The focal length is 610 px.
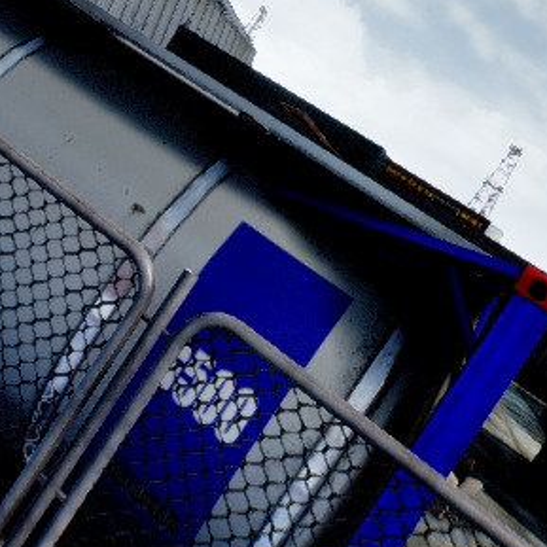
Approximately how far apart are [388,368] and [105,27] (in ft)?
10.9

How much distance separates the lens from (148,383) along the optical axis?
8.21ft

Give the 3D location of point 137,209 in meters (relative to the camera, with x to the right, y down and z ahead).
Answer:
(-0.78, -0.39, 3.47)

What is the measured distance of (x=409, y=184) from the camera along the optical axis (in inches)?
1135

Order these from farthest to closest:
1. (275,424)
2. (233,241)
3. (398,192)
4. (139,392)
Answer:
(398,192)
(233,241)
(275,424)
(139,392)

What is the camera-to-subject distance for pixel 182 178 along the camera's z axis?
353 centimetres

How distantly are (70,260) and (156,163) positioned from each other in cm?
73

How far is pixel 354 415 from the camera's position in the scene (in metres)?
2.29

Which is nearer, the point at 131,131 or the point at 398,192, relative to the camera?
the point at 131,131

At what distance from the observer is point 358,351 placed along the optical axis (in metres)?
3.18

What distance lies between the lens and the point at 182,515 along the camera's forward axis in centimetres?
337

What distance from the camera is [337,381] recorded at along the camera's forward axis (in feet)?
10.3

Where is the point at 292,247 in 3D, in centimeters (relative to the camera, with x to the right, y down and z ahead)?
(11, -17, 337)

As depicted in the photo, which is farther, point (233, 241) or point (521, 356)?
point (233, 241)

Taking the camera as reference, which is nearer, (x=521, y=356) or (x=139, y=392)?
(x=139, y=392)

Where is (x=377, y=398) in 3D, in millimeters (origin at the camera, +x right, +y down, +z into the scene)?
(518, 585, 3111)

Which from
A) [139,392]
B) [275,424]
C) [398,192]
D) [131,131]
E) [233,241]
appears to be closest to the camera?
[139,392]

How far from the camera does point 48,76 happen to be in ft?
12.5

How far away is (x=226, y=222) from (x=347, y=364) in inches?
40.0

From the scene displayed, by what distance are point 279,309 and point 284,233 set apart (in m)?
0.44

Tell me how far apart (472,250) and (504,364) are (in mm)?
553

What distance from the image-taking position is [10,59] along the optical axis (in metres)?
3.85

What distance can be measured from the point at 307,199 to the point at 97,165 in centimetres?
127
